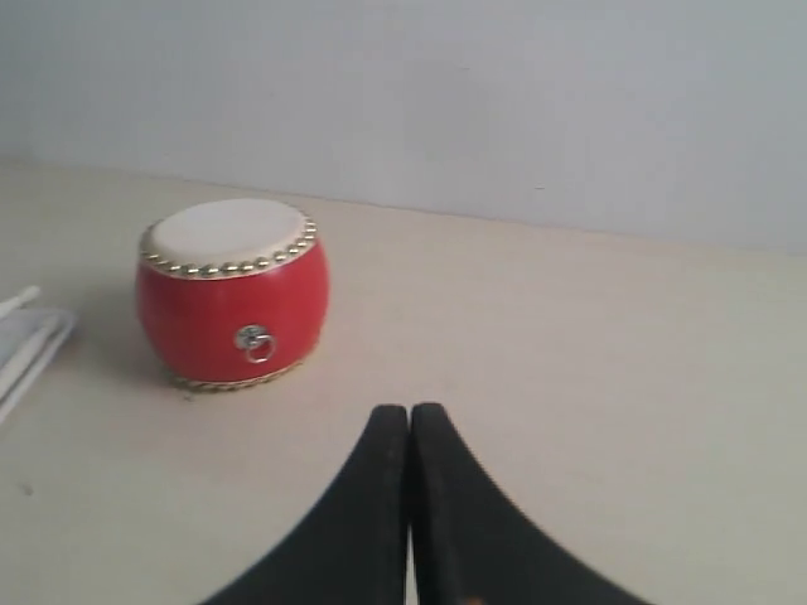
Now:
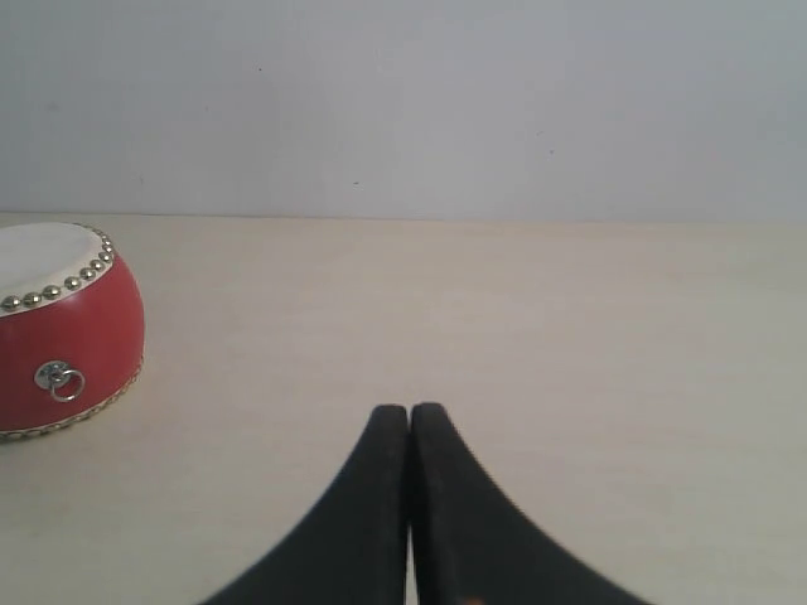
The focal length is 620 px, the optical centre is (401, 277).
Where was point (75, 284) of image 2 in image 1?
[281, 258]
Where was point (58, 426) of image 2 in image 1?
[244, 384]
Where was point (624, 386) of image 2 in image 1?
out of view
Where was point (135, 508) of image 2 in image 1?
[304, 474]
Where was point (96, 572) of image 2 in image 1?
[265, 527]
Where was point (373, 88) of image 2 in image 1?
[574, 99]
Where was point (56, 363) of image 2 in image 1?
[254, 327]
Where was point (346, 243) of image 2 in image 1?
[519, 253]
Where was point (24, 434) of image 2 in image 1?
[216, 387]
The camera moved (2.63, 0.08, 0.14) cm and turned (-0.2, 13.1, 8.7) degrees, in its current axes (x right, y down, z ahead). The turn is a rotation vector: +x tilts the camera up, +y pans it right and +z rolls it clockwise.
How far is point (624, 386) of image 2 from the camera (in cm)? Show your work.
Match in image 1: out of view, so can't triangulate
Depth by eye ≈ 44.2 cm
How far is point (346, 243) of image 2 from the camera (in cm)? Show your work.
Match in image 1: (519, 253)
Lens distortion: small
Without the rotation = (519, 253) rotated by (0.2, -13.1, -8.7) degrees = (371, 245)
Parallax in x = 371 - 346 = 25 px
Pixels from centre = 371 - 401 = -30 px
Depth = (focal length * move right - pixels from centre * move ahead) / parallax = (620 * 2.63 - (-30) * 0.14) / 25 = (1630.6 - (-4.2)) / 25 = 1634.8 / 25 = 65.4 cm
